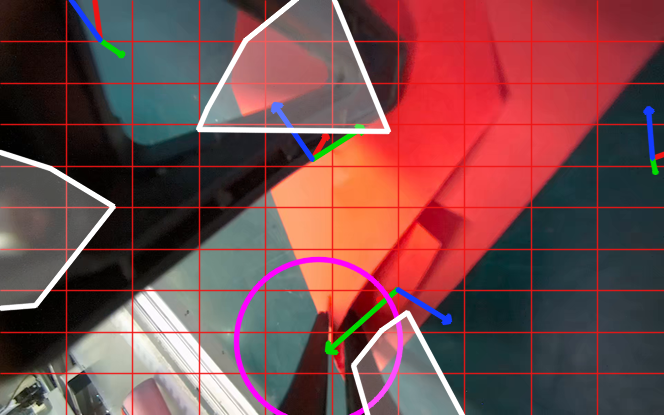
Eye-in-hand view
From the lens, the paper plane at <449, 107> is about 6 cm away.
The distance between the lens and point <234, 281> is 13 cm.
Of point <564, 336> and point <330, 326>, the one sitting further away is point <330, 326>.
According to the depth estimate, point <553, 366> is 7 cm from the camera.
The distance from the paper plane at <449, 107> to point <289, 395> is 8 cm.
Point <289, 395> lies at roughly 6 cm from the camera.
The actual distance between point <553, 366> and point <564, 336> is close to 1 cm.
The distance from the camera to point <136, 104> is 13 cm.
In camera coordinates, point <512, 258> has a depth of 6 cm.
